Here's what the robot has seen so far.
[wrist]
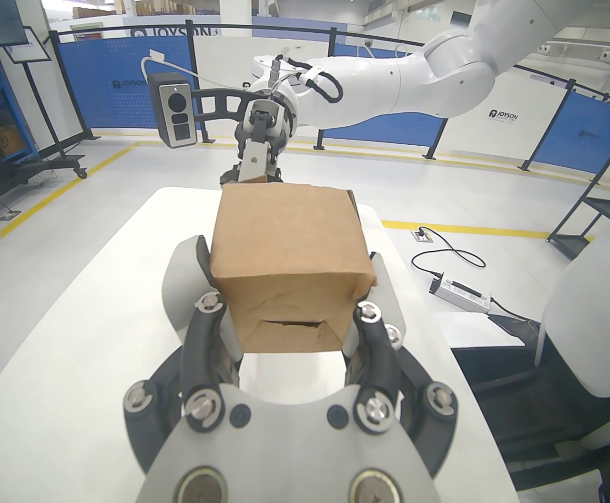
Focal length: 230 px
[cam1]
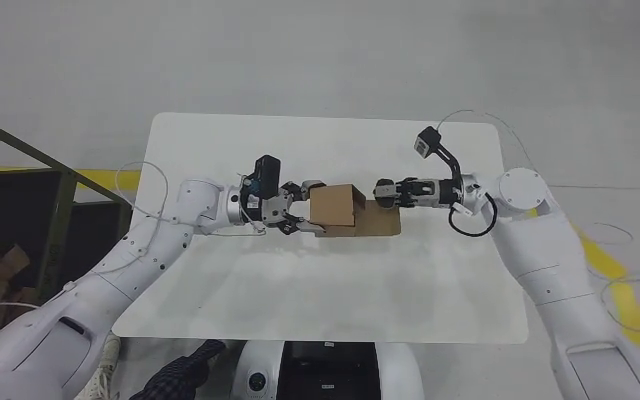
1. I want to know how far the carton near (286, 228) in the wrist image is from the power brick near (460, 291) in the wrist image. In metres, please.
Straight-line distance, the carton near (286, 228) in the wrist image to the power brick near (460, 291) in the wrist image: 1.37 m.
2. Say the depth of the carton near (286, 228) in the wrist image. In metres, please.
The depth at the carton near (286, 228) in the wrist image is 0.12 m.
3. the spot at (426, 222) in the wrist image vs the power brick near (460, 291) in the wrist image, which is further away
Comparing the spot at (426, 222) in the wrist image with the power brick near (460, 291) in the wrist image, the object at greater depth is the spot at (426, 222) in the wrist image.
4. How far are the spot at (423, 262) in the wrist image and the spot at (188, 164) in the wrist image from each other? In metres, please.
Going straight from the spot at (423, 262) in the wrist image to the spot at (188, 164) in the wrist image covers 2.29 m.
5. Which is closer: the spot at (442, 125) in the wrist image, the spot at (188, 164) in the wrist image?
Of the spot at (188, 164) in the wrist image and the spot at (442, 125) in the wrist image, the one nearer the lens is the spot at (188, 164) in the wrist image.
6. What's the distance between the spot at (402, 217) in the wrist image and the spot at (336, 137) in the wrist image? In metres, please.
The vector from the spot at (402, 217) in the wrist image to the spot at (336, 137) in the wrist image has a length of 1.63 m.
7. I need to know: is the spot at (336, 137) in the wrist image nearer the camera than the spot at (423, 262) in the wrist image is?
No.
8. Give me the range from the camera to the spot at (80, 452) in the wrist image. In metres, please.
The spot at (80, 452) in the wrist image appears at a camera distance of 0.20 m.
